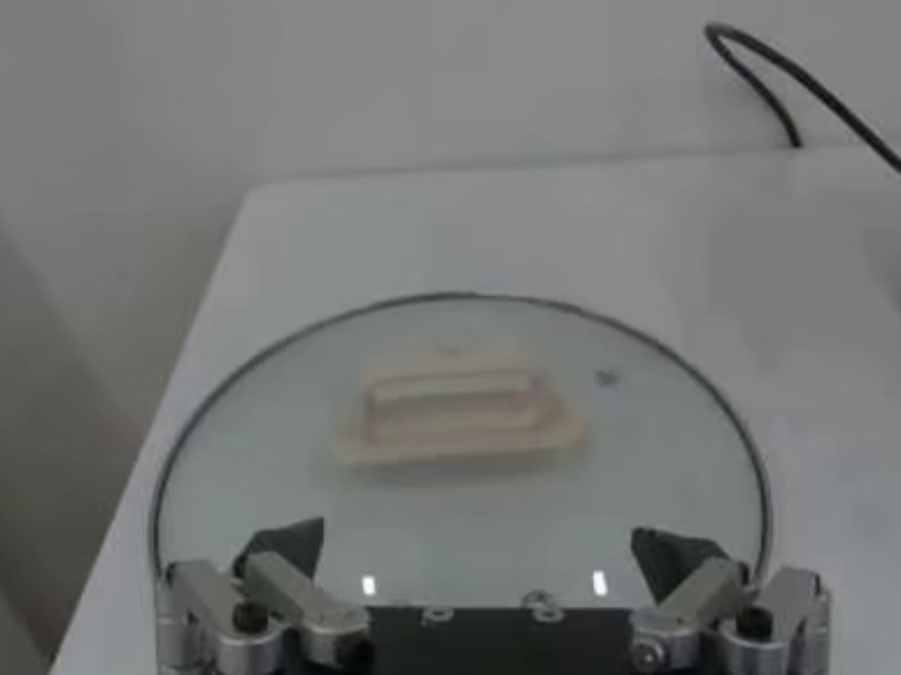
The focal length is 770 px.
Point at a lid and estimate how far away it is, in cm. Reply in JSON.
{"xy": [469, 522], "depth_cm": 33.4}
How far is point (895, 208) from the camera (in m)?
0.543
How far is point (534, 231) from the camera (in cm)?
53.9
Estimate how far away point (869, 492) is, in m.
0.343
